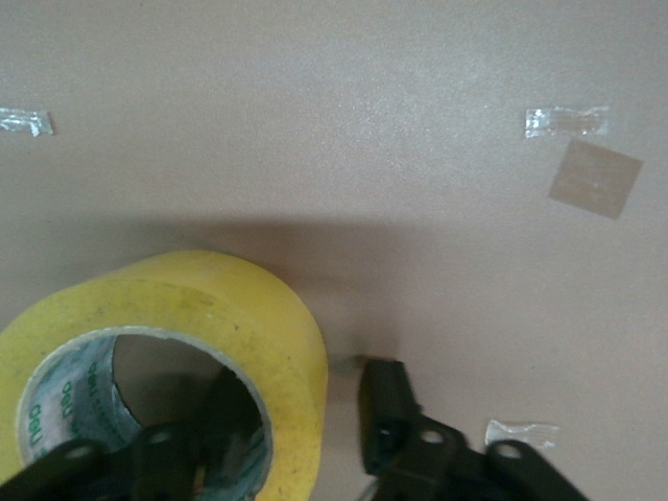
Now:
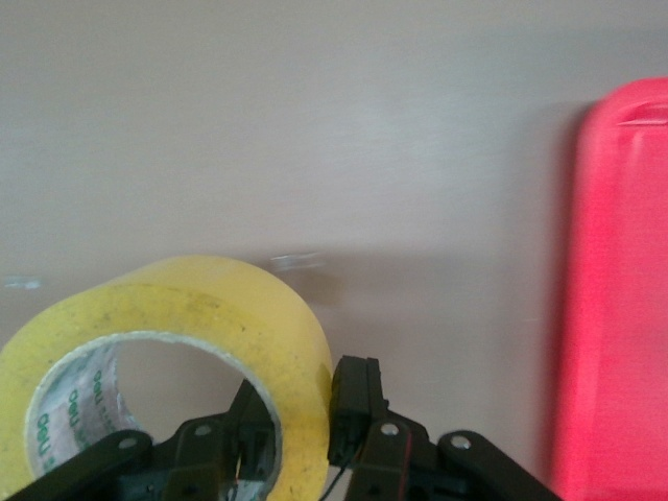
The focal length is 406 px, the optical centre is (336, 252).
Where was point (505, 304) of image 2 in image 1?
out of view
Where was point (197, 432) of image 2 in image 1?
on the gripper
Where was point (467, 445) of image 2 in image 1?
on the gripper
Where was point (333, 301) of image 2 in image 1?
[620, 203]
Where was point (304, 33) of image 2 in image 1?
out of view
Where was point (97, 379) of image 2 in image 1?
moved
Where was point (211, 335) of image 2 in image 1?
moved
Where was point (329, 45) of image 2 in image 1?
out of view
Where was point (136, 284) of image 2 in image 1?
moved
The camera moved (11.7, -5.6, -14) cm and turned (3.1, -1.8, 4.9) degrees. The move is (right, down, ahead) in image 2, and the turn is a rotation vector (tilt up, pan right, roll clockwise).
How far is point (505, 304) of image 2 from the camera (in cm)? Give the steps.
Same point in image 1: out of view, so can't triangulate
Estimated depth ≈ 28.8 cm
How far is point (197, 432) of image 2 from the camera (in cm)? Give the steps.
Same point in image 1: it moves with the camera, so can't triangulate
Estimated depth ≈ 10.5 cm
